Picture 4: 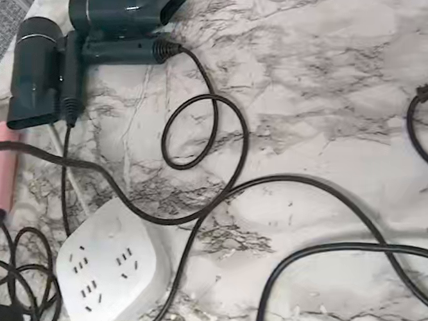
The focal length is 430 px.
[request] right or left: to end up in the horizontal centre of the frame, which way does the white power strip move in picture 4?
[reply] right
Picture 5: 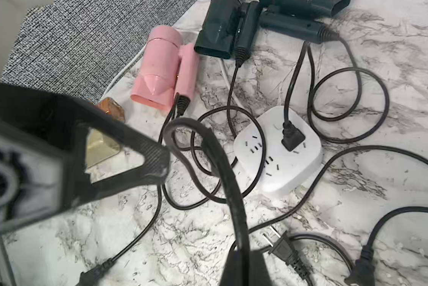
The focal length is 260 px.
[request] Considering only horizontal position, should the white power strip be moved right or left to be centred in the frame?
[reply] left
